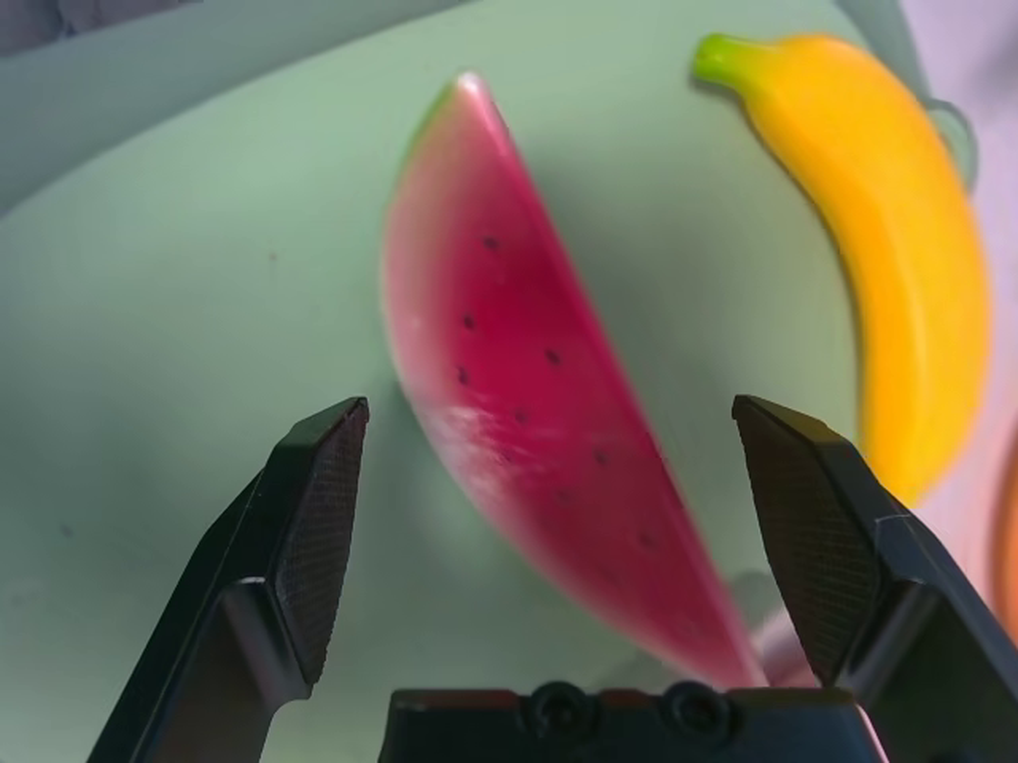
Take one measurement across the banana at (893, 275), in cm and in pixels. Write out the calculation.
Real span ≈ 12.8 cm
Edges: (788, 39), (966, 438)
Span in pixels = √((966 − 788)² + (438 − 39)²) = 437 px
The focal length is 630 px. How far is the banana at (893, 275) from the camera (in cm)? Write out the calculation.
Depth = focal length × real span / span in pixels = 630 × 12.8 / 437 = 18.5 cm
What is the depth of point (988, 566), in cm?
23.3
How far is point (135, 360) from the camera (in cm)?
13.5
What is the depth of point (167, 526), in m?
0.139
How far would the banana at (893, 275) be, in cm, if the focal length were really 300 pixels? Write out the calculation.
Depth = focal length × real span / span in pixels = 300 × 12.8 / 437 = 8.8 cm
